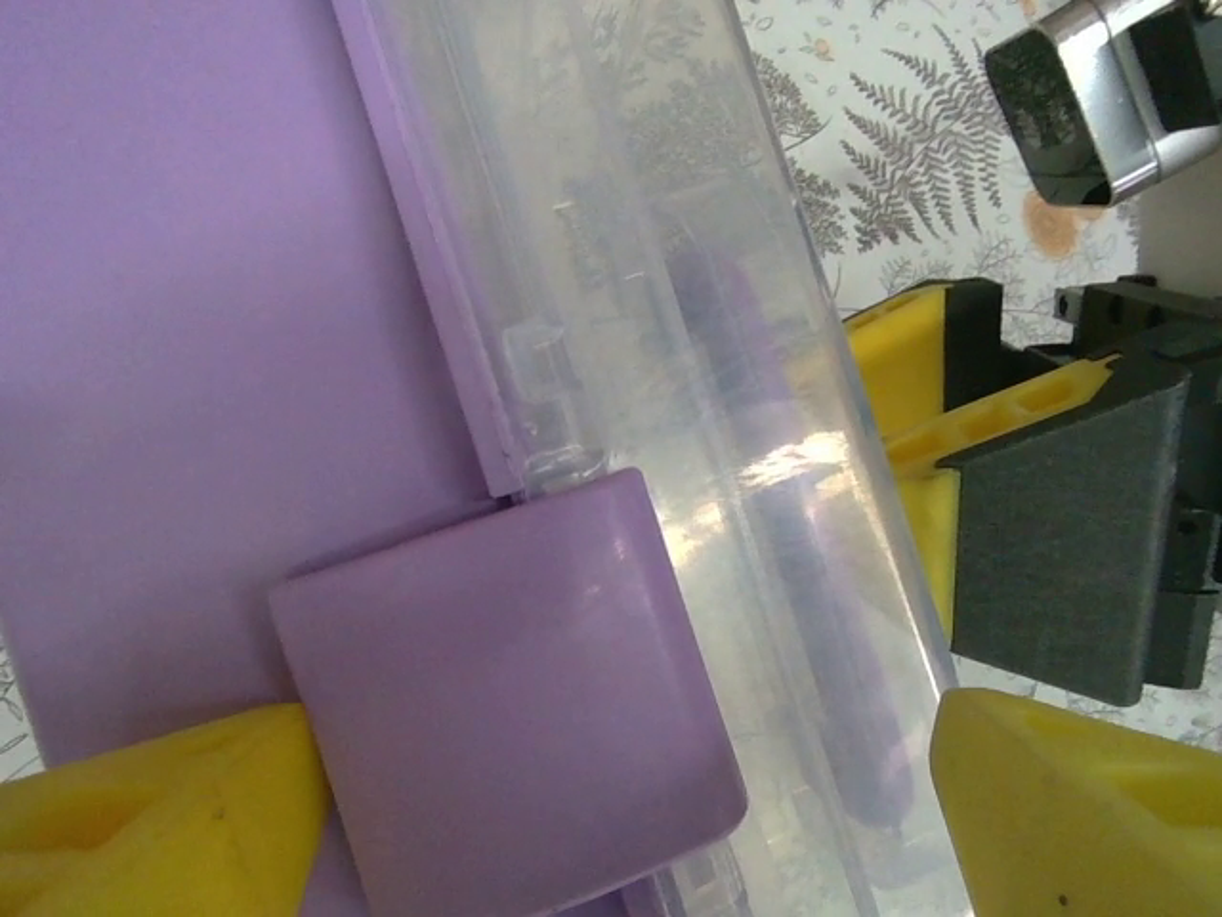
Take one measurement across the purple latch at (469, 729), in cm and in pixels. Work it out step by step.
True span ≈ 4.6 cm
Edge pixels: (330, 776), (699, 653)
Span in the image = sqrt((699 - 330)^2 + (776 - 653)^2) = 389 px
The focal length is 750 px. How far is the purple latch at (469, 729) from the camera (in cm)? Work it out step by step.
Distance from the camera = focal length * true span / span in the image = 750 * 4.6 / 389 = 8.9 cm
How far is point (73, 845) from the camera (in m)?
0.07
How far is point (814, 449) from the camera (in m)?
0.12
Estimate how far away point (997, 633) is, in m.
0.13
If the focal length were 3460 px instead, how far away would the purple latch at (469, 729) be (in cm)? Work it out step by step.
Distance from the camera = focal length * true span / span in the image = 3460 * 4.6 / 389 = 40.9 cm
